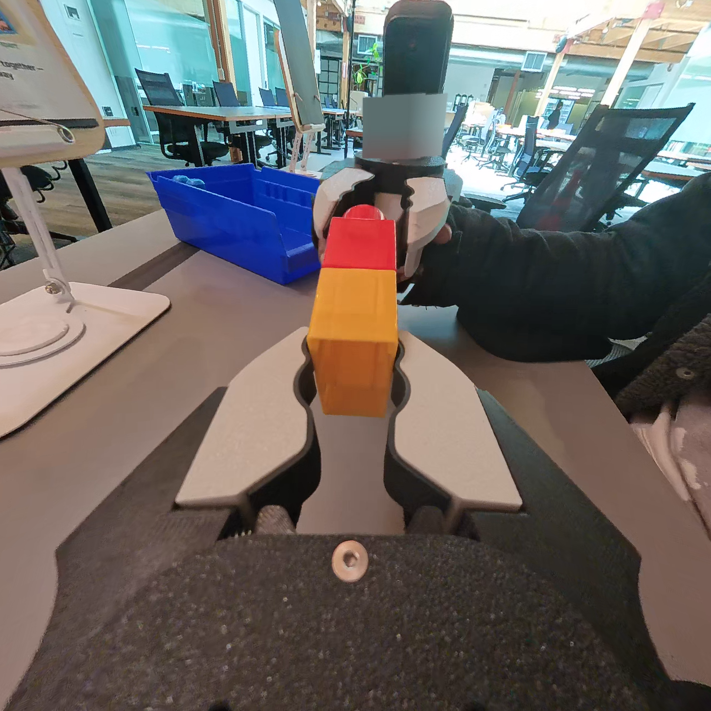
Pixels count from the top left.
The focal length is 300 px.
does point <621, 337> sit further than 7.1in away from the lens yes
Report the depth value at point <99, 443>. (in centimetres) 22.2cm
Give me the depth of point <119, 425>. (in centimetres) 23.6cm
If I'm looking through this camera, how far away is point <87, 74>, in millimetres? 4195mm
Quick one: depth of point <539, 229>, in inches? 43.6in
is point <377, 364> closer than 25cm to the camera yes
